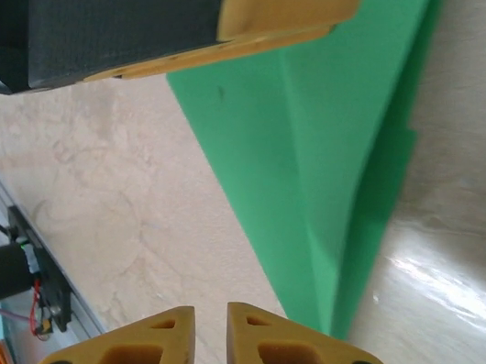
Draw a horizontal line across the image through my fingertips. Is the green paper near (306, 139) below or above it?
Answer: above
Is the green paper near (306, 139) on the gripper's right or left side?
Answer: right
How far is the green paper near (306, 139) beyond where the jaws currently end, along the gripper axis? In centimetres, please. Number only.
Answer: 5.4
